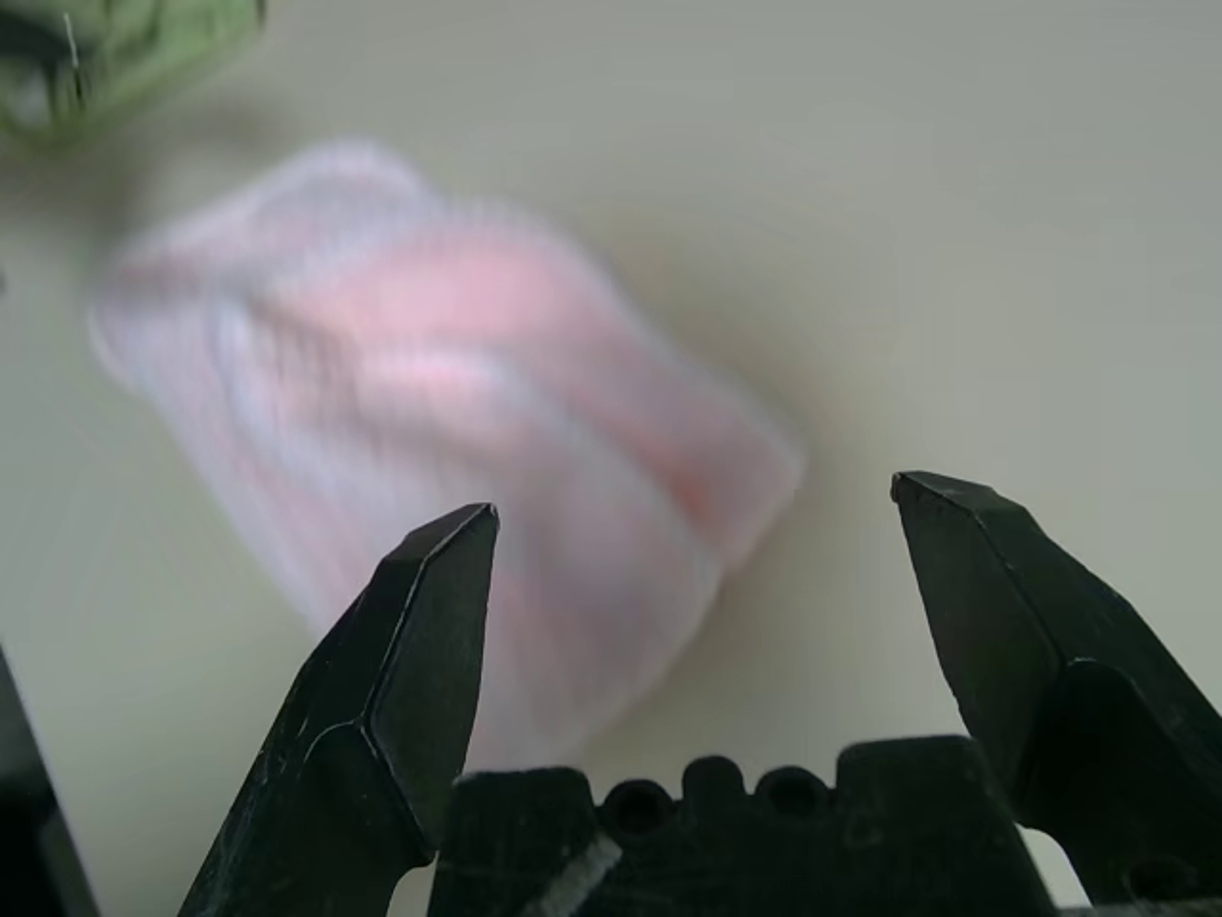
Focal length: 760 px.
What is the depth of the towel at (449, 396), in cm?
27.2
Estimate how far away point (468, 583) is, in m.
0.114
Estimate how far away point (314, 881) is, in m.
0.069
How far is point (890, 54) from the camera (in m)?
0.303
